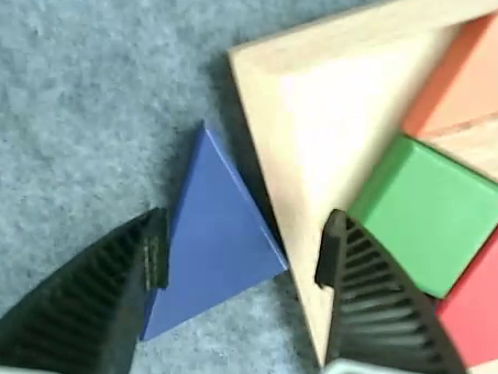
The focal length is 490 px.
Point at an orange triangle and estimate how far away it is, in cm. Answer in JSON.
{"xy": [487, 75], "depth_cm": 12.2}
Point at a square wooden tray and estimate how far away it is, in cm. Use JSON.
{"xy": [328, 86], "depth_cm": 12.7}
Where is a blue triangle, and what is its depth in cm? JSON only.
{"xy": [225, 251], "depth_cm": 13.4}
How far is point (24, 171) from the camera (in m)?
0.132
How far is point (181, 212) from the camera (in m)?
0.129
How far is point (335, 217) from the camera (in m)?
0.115
